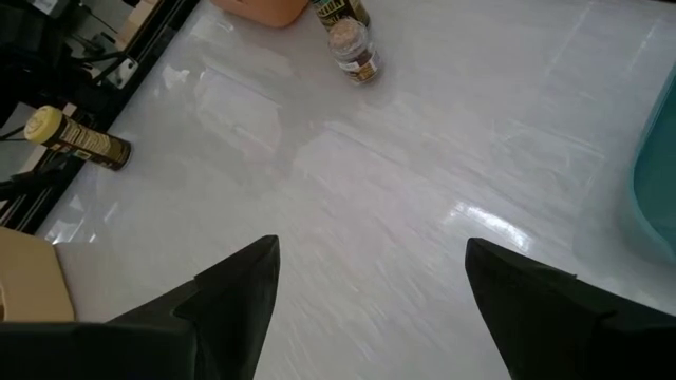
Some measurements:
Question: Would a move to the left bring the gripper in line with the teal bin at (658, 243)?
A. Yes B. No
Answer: B

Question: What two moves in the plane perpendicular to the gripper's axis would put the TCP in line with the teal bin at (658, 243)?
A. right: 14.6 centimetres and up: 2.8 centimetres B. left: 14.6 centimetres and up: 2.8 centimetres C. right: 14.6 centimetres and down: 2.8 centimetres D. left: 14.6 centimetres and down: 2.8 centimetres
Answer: C

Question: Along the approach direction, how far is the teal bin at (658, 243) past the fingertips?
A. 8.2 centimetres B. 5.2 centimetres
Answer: B

